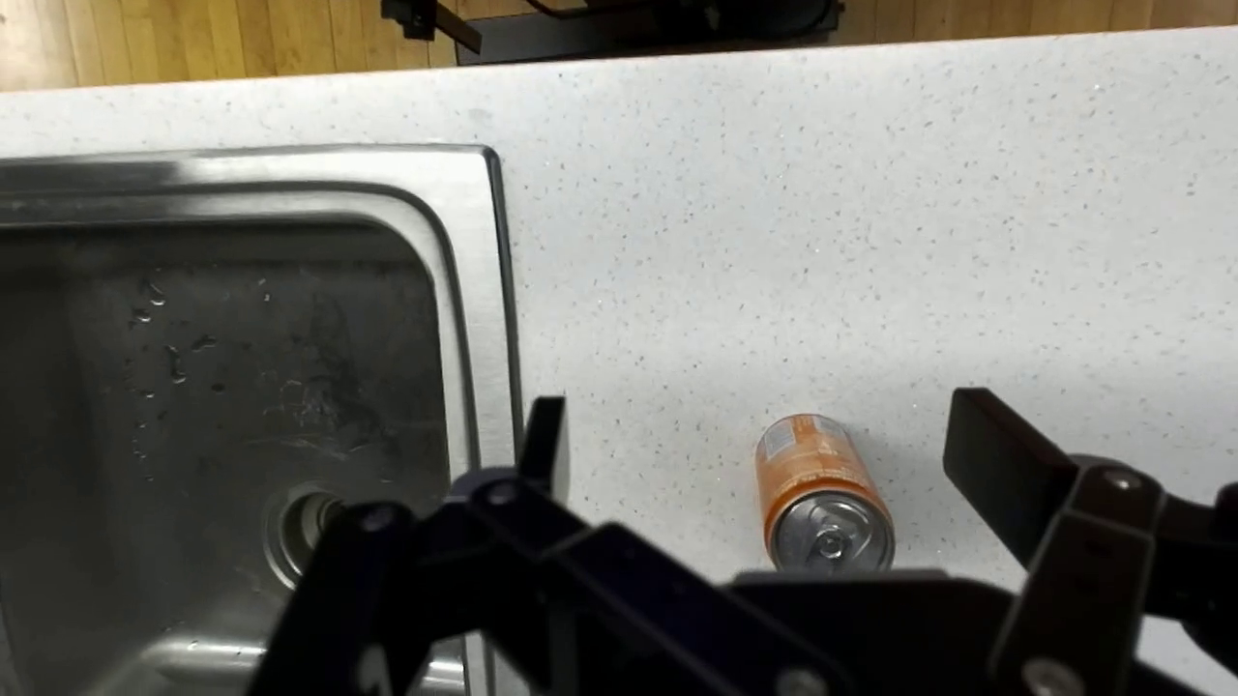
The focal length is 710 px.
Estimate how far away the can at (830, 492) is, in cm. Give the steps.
Actual size ≈ 5.1 cm
Edge pixels: (760, 502), (875, 487)
Apparent size = √((875 - 760)² + (502 - 487)²) = 116 px
Depth = focal length · actual size / apparent size = 710 · 5.1 / 116 = 31.2 cm
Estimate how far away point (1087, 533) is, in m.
0.097
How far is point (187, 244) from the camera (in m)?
0.559
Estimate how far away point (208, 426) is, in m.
0.612
